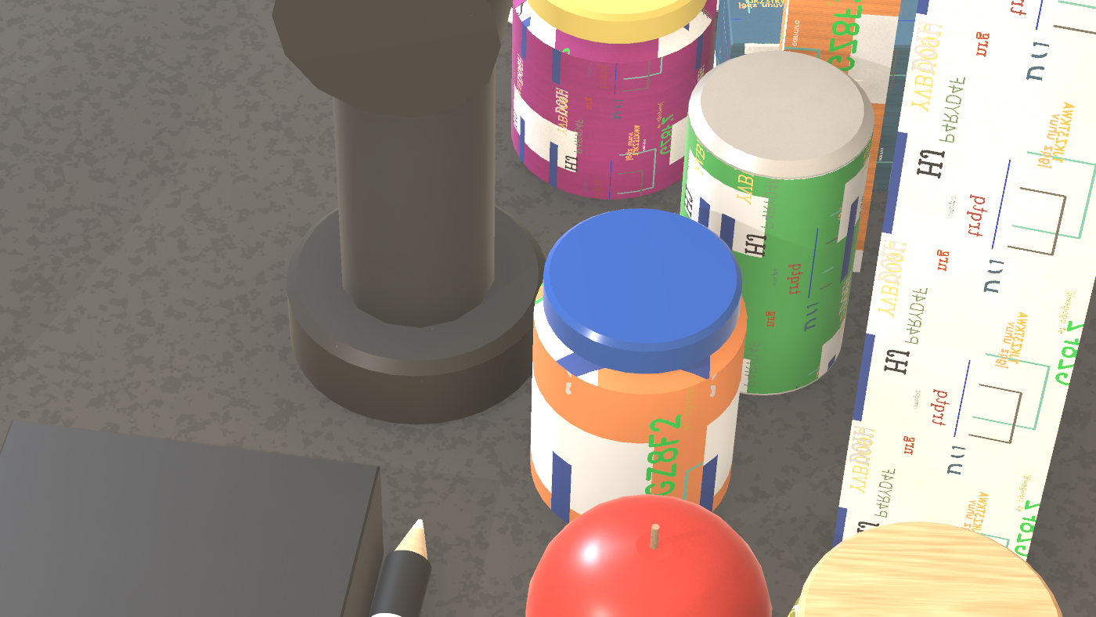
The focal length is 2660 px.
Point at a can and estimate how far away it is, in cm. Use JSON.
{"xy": [782, 202], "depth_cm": 93.1}
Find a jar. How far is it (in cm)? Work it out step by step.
Position in the image: (636, 362)
Endpoints: (532, 363), (741, 368)
Apparent size = sqrt((741 - 532)^2 + (368 - 363)^2) = 209 px
Real size ≈ 7.2 cm
Depth = focal length * real size / apparent size = 2660 * 7.2 / 209 = 91.6 cm
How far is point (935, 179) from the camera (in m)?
0.799
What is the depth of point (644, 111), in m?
1.041
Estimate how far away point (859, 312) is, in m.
1.041
